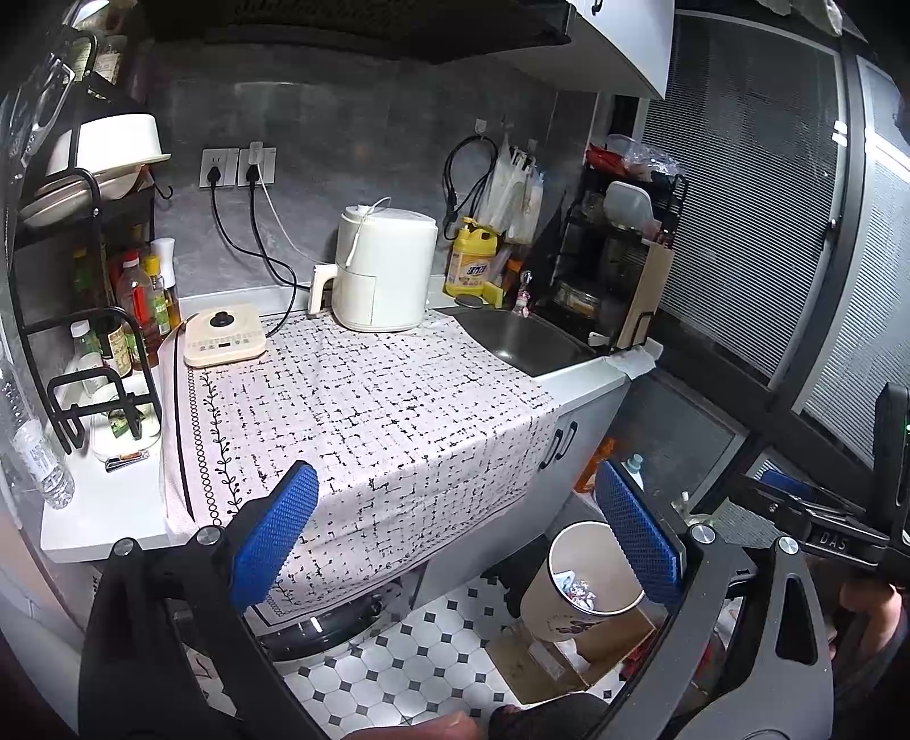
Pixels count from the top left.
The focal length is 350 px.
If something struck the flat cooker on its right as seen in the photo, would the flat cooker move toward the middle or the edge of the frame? The edge
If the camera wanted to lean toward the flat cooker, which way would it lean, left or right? Left
